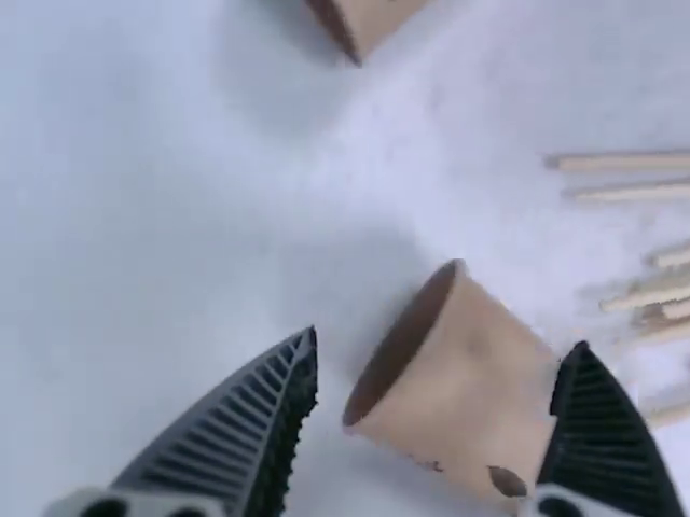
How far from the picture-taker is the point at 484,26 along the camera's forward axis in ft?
0.621

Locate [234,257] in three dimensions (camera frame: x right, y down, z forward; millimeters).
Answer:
(-50, -2, 225)

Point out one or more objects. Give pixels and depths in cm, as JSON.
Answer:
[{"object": "paper cup", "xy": [464, 377], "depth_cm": 14.7}]

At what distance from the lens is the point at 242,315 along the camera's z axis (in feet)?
0.745

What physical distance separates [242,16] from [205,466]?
191 mm

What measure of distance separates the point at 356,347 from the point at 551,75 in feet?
0.440

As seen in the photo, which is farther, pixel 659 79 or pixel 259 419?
pixel 659 79

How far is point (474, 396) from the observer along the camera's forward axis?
0.482 feet

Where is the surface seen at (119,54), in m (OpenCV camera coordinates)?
(-0.104, -0.096, 0.227)

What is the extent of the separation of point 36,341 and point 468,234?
0.744 ft

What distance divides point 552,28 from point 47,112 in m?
0.231

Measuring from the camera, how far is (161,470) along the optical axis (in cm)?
8.4

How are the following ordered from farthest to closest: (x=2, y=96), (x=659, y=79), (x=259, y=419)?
(x=2, y=96) → (x=659, y=79) → (x=259, y=419)

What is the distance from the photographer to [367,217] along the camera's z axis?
0.208 metres

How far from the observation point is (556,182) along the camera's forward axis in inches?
7.44

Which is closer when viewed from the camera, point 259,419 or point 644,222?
point 259,419

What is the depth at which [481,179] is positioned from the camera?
7.68 inches

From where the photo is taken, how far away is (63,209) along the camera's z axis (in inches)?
9.62
